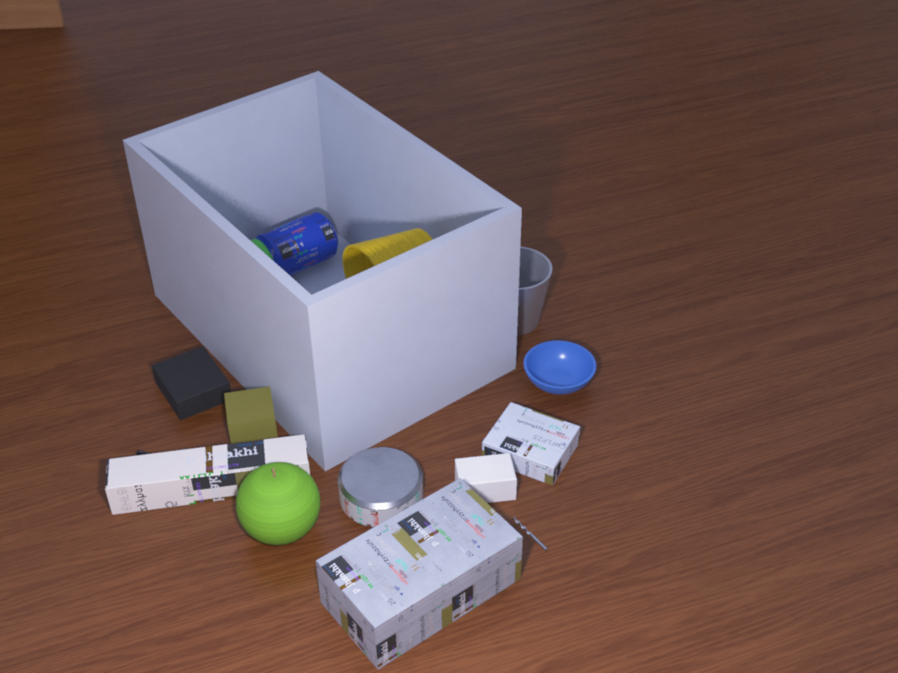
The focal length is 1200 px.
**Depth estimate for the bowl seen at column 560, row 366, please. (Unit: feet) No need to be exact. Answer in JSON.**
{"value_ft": 4}

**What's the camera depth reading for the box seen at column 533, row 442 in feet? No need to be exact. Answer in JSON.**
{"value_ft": 4}

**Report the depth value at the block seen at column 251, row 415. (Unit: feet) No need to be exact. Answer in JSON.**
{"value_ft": 4}

